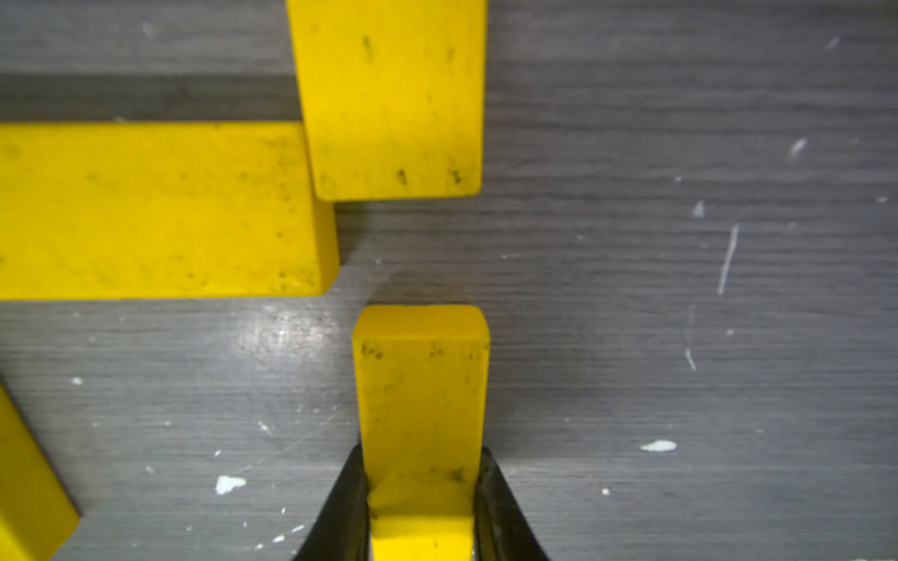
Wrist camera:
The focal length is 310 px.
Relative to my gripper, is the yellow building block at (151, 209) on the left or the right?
I'm going with left.

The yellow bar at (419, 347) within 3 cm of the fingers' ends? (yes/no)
No.

